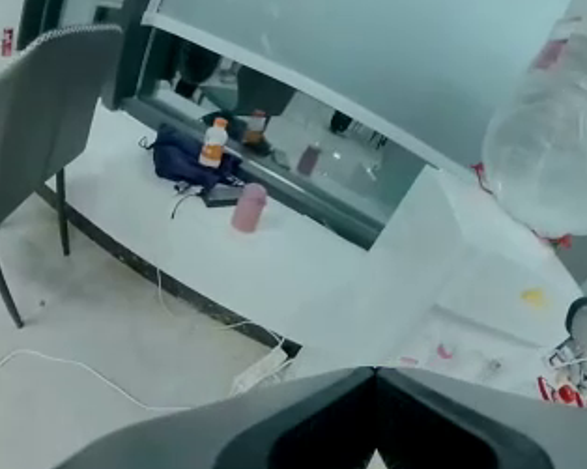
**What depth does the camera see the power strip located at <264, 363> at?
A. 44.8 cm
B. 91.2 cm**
B

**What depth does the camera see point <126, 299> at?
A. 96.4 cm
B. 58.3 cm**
A

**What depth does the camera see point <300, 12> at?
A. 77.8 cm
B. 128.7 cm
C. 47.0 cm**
A

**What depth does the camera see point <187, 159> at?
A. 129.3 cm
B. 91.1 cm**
B

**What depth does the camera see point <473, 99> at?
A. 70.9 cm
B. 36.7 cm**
A

